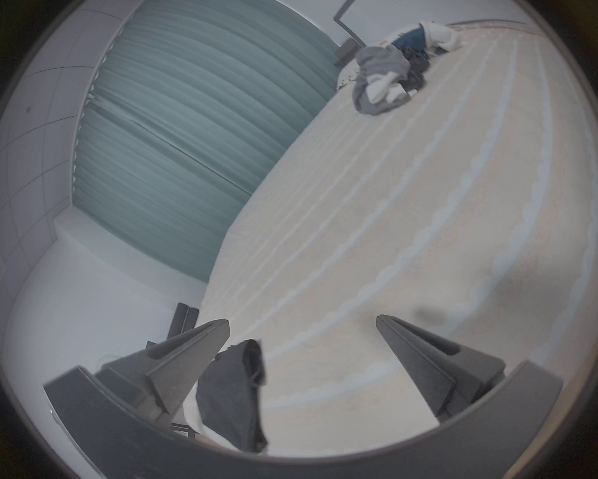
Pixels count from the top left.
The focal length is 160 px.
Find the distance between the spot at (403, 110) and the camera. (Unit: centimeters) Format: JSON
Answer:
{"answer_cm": 24.9}
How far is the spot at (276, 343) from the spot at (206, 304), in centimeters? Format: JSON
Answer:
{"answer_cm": 71.8}
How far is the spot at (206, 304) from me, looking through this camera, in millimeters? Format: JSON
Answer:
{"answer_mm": 758}
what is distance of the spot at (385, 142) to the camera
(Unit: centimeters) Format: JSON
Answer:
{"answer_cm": 25.3}
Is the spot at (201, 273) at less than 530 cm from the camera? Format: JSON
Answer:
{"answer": true}
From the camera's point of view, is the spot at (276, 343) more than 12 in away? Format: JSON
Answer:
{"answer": false}
